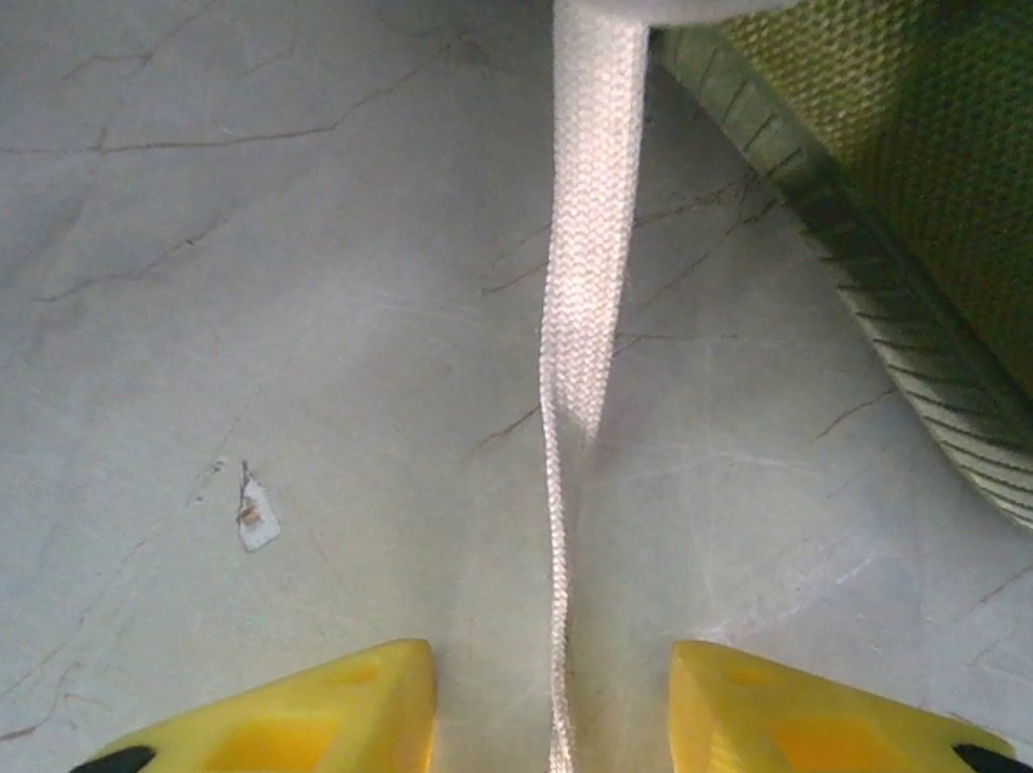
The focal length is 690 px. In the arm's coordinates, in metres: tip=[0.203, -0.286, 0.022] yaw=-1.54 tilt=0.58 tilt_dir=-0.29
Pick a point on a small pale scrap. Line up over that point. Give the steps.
Small pale scrap: at (256, 517)
Spot straight below the gripper: (546, 669)
Gap right in the image ≈ -0.039 m
Gap up in the image ≈ 0.022 m
Image right, in the arm's axes = (cos(yaw), sin(yaw)) = (cos(-1.54), sin(-1.54)) = (0.031, -1.000)
Image up, in the arm's axes = (-sin(yaw), cos(yaw)) = (1.000, 0.031)
Move = gap right × image right + gap up × image up = -0.039 × (0.031, -1.000) + 0.022 × (1.000, 0.031) = (0.021, 0.040) m
Target = tip + move = (0.203, -0.286) + (0.021, 0.040) = (0.224, -0.246) m
Distance to move = √(0.021² + 0.040²) = 0.045 m
Already lined up (within 0.02 m)? 0.045 ≥ 0.02, so no
